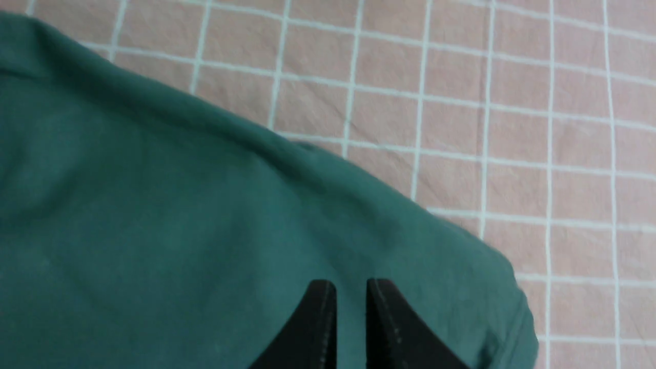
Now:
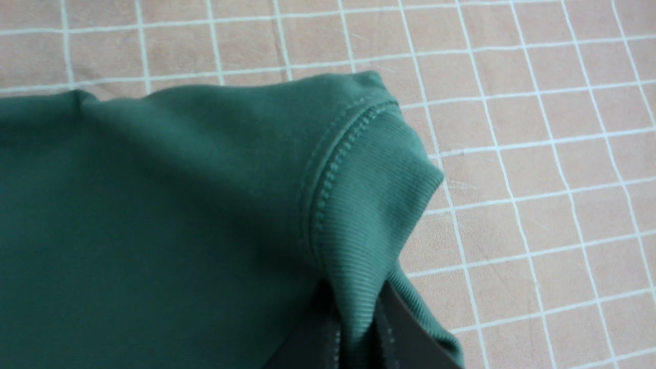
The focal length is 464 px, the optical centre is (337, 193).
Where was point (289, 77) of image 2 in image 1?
[486, 116]
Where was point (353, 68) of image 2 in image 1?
[550, 122]
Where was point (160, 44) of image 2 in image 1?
[372, 55]
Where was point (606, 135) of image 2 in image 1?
out of view
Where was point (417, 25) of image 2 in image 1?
[620, 93]
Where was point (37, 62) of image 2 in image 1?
[252, 45]
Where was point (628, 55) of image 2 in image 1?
out of view
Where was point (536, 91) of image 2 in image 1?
out of view
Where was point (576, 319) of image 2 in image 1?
out of view
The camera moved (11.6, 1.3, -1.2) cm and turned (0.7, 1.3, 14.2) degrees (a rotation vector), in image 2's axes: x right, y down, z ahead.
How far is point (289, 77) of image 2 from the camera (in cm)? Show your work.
Match in image 1: (486, 116)
Lens distortion: small
Without the rotation = (486, 116) rotated by (-0.7, -1.3, -14.2) degrees = (452, 90)
Disparity in x = 452 - 289 = 163 px
Pixels from centre = 452 - 337 = 115 px
Depth = (focal length * move right - pixels from centre * move ahead) / disparity = (464 * 11.6 - 115 * (-1.2)) / 163 = (5382.4 - (-138)) / 163 = 5520.4 / 163 = 33.9 cm
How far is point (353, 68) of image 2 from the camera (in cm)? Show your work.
Match in image 1: (550, 122)
Lens distortion: small
Without the rotation = (550, 122) rotated by (-0.7, -1.3, -14.2) degrees = (514, 80)
Disparity in x = 514 - 353 = 161 px
Pixels from centre = 514 - 337 = 177 px
Depth = (focal length * move right - pixels from centre * move ahead) / disparity = (464 * 11.6 - 177 * (-1.2)) / 161 = (5382.4 - (-212.4)) / 161 = 5594.8 / 161 = 34.8 cm
